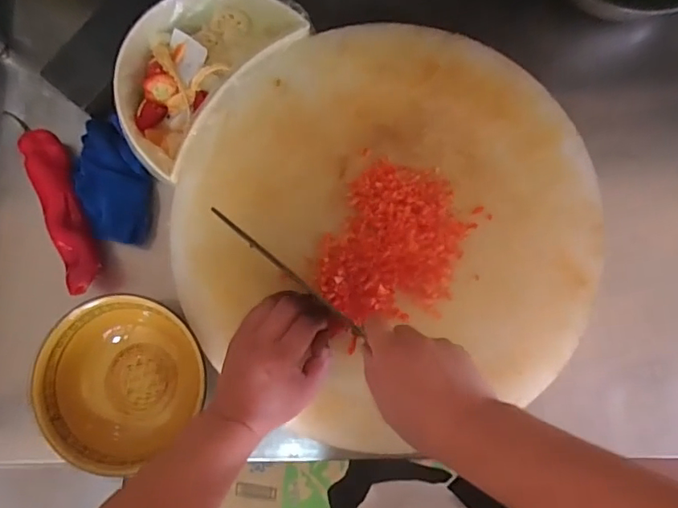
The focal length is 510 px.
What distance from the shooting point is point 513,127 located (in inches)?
22.02

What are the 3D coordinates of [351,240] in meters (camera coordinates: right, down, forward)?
(0.014, -0.014, 0.554)

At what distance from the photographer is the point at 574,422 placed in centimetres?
59.7

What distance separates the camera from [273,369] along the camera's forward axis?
47.8 centimetres

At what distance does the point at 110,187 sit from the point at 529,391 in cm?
51.9

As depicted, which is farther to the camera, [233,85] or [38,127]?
[38,127]

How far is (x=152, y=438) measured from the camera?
1.852 ft

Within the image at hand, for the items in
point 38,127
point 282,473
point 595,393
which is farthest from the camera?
point 282,473

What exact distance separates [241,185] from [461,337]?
286mm

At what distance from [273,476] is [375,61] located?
3.784 feet

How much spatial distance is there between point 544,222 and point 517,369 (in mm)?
158

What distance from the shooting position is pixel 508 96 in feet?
1.86

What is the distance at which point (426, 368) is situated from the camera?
0.40 m

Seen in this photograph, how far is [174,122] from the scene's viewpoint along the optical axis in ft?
2.02

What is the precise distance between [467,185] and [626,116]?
0.28 metres

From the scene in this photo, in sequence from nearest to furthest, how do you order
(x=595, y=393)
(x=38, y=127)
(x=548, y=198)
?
(x=548, y=198) → (x=595, y=393) → (x=38, y=127)

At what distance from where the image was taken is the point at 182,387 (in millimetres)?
588

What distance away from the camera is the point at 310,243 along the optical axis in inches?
21.83

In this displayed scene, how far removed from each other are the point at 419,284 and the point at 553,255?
0.476ft

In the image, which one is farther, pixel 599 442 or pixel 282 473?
pixel 282 473

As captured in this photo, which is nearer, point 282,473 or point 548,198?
point 548,198

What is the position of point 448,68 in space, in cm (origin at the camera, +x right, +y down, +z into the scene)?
(12.6, -21.2, 58.4)

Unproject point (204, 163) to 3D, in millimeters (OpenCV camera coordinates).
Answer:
(-149, -100, 566)
